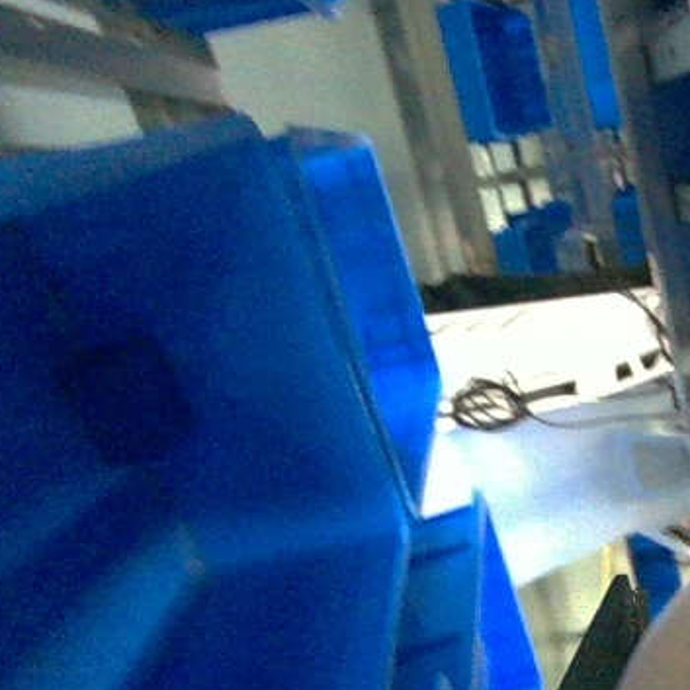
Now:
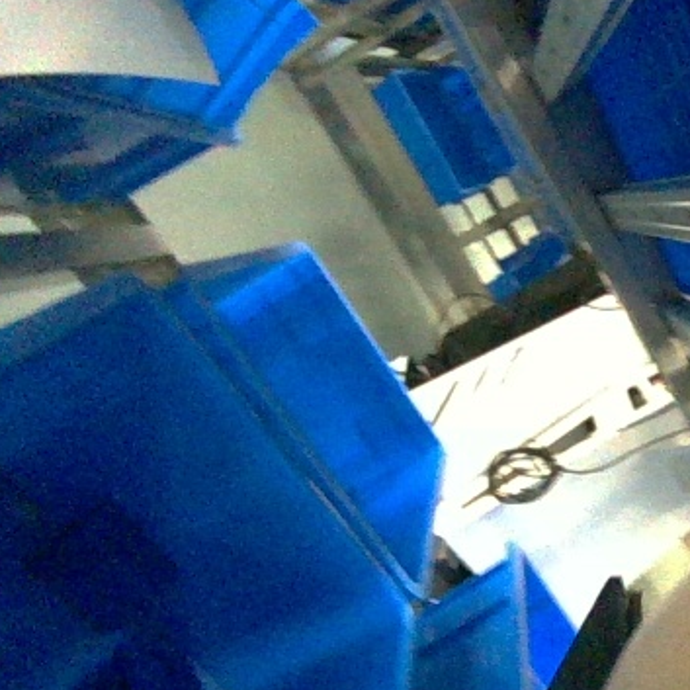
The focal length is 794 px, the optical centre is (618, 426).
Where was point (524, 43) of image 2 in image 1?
[645, 16]
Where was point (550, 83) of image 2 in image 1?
[675, 64]
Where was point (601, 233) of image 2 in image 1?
[666, 220]
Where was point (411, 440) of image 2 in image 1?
[414, 363]
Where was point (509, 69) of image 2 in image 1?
[626, 35]
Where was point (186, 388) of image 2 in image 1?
[264, 245]
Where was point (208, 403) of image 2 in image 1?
[280, 267]
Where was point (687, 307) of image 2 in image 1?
out of view
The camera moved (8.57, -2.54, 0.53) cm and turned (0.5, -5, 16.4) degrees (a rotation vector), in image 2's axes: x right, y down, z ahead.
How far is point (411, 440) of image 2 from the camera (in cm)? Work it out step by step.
Same point in image 1: (414, 363)
Lens distortion: small
With the camera's turn undone = (414, 363) rotated by (-0.5, 5, -16.4) degrees = (477, 420)
Disparity in x = 477 - 411 = 66 px
Pixels from centre = 477 - 618 = -141 px
Depth = (focal length * move right - pixels from centre * move ahead) / disparity = (794 * 8.57 - (-141) * 0.53) / 66 = (6804.58 - (-74.73)) / 66 = 6879.31 / 66 = 104.2 cm
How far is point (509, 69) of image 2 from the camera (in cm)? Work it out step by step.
Same point in image 1: (626, 35)
Lens distortion: small
With the camera's turn undone = (626, 35) rotated by (-0.5, 5, -16.4) degrees = (585, 48)
Disparity in x = 585 - 509 = 76 px
Pixels from centre = 585 - 618 = -33 px
Depth = (focal length * move right - pixels from centre * move ahead) / disparity = (794 * 8.57 - (-33) * 0.53) / 76 = (6804.58 - (-17.49)) / 76 = 6822.07 / 76 = 89.8 cm
